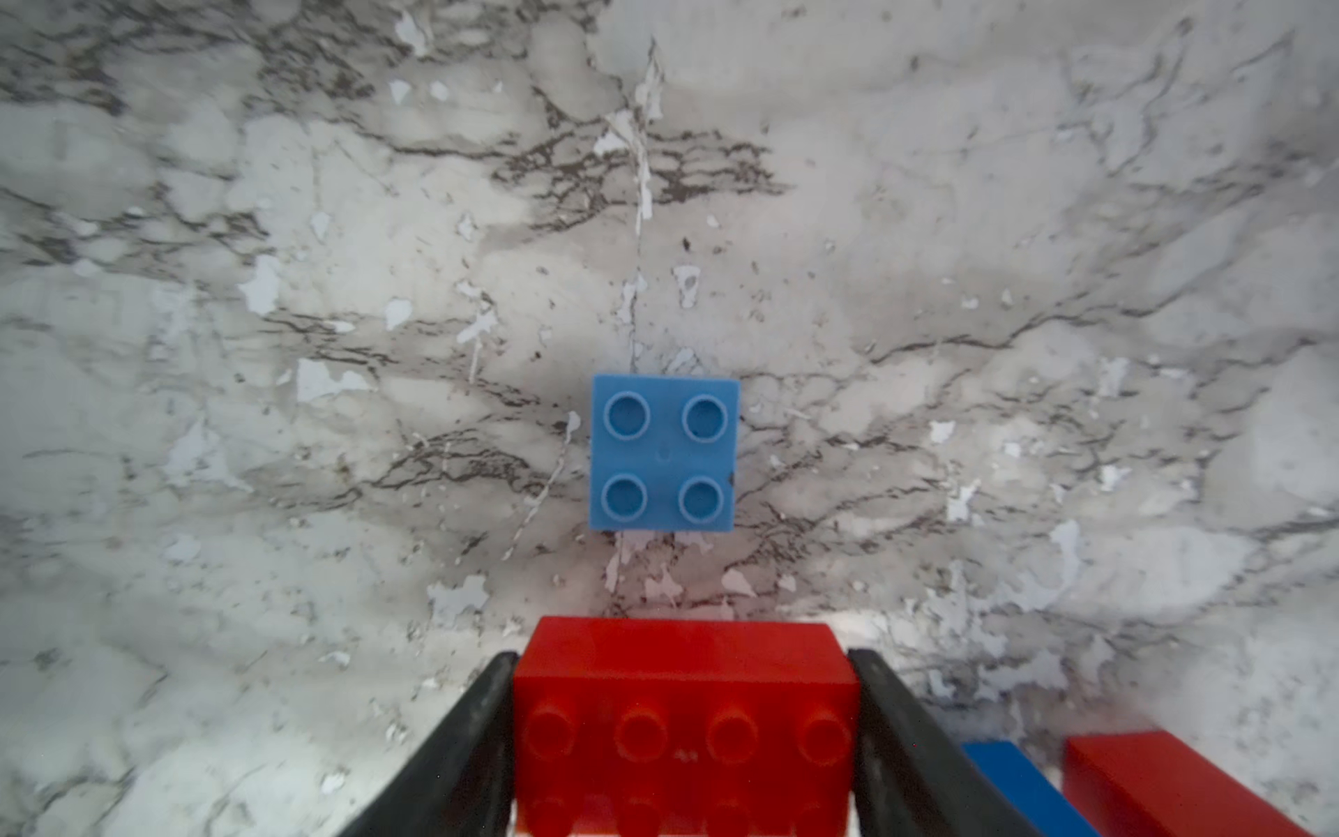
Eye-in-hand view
| width of the small blue square brick at 662,423 | 0.031 m |
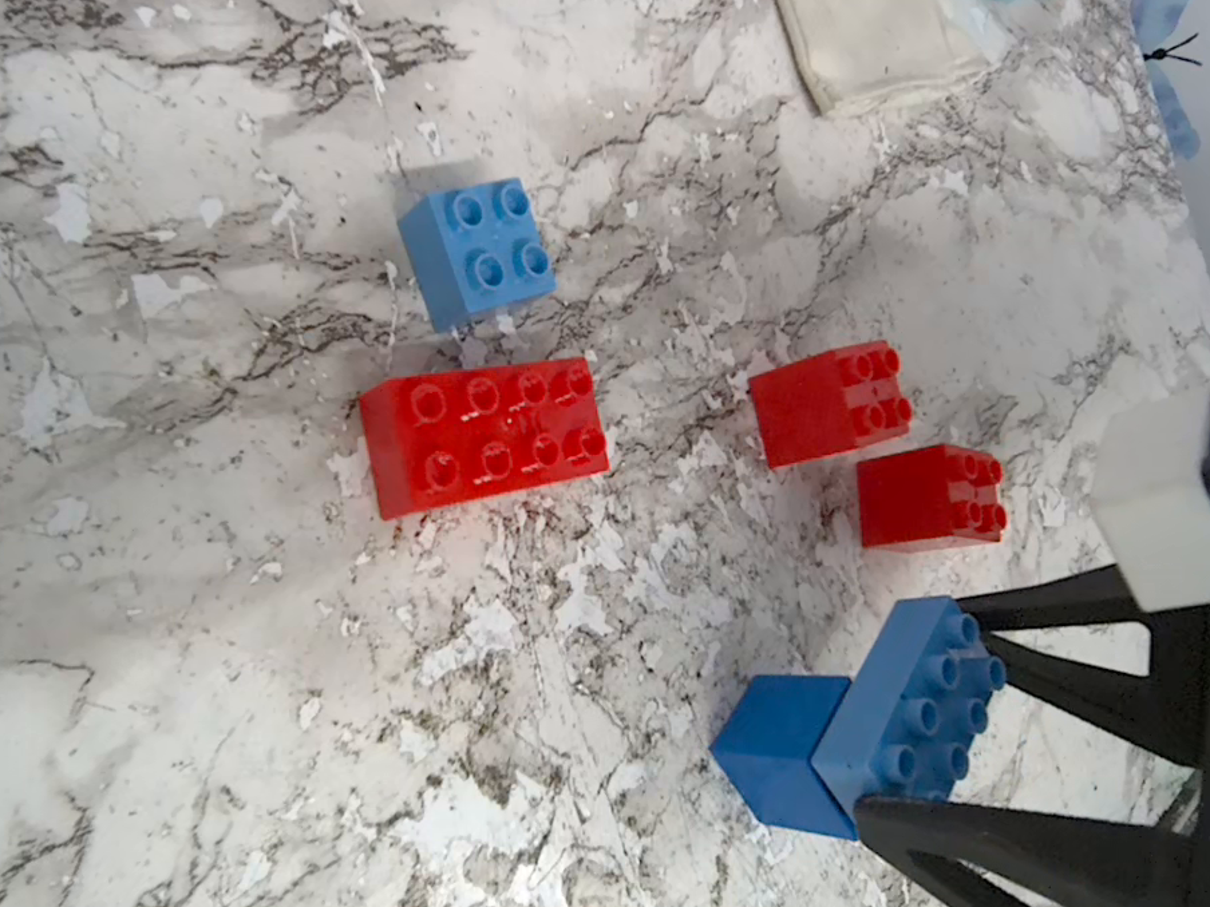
| width of the lego at 490,432 | 0.031 m |
